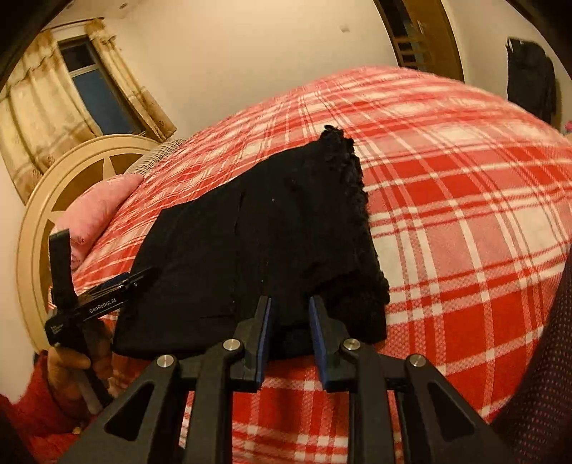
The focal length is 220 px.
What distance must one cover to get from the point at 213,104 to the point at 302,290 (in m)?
2.174

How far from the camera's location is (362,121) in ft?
1.109

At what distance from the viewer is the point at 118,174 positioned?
1.211m

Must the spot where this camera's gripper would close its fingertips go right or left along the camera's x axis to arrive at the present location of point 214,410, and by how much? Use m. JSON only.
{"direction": "left", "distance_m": 0.021}

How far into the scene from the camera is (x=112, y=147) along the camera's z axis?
44.93 inches

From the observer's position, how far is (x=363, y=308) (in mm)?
118

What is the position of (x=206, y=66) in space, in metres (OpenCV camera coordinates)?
(-0.750, -1.663, 1.427)

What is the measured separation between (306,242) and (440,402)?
0.130 meters

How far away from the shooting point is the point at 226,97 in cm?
166.3

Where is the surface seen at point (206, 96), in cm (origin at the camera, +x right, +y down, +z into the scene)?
(-76.7, -140.6, 161.2)

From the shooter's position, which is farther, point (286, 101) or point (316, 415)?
point (286, 101)

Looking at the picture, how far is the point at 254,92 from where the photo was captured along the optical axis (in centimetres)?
168.8

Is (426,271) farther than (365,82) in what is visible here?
No

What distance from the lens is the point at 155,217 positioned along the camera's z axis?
0.431 m

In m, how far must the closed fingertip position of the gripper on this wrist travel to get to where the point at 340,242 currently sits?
0.054

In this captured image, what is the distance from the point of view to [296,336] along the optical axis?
0.128m

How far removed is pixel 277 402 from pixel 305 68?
7.654 ft

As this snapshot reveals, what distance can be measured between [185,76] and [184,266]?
2.191 metres

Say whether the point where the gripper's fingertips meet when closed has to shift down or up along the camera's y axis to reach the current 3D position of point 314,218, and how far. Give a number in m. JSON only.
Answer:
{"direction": "up", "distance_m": 0.057}

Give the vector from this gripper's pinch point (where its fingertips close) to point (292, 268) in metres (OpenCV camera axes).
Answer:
(0.003, -0.020, 0.022)

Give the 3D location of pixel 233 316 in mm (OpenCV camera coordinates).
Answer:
(-39, 52, 152)

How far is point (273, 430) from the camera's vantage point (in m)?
0.097

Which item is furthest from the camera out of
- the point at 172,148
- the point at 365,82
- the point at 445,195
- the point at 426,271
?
the point at 172,148

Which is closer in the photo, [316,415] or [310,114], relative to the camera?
[316,415]

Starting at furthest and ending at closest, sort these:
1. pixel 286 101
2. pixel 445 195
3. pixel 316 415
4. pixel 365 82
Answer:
pixel 286 101 > pixel 365 82 > pixel 445 195 > pixel 316 415

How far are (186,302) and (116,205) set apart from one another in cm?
97.5

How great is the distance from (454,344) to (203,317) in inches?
7.07
